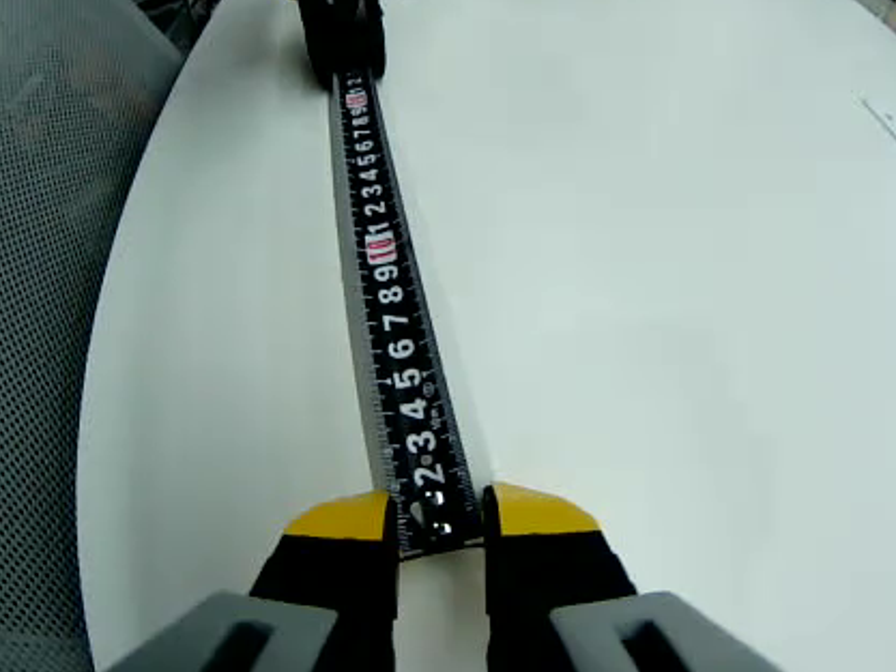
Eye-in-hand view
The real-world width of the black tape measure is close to 0.03 meters.
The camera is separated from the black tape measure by 0.13 meters.
